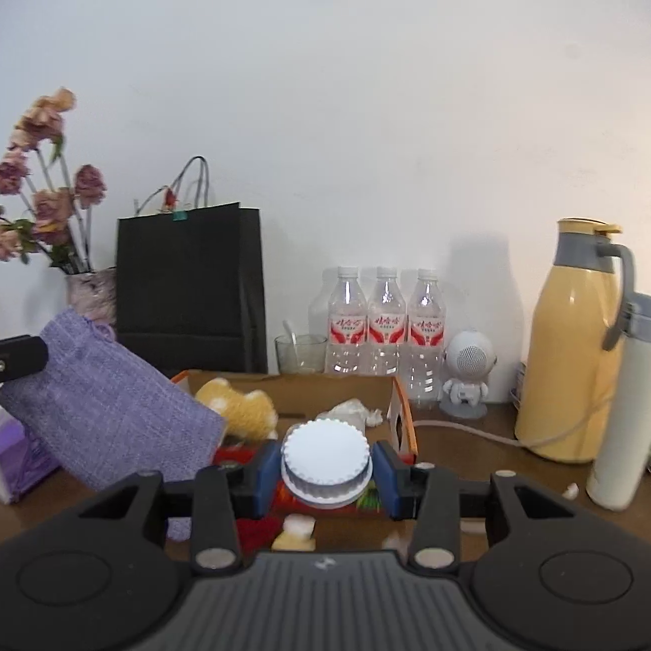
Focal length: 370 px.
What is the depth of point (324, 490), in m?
0.13
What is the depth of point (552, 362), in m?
0.42
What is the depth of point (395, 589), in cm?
4.9
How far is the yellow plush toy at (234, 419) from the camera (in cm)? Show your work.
Real size ≈ 5.4 cm
Opposite edges: (229, 435), (243, 393)
Size in pixels = √((243 − 229)² + (435 − 393)²) = 44 px
Distance = focal length × real size / size in pixels = 370 × 5.4 / 44 = 45.4 cm
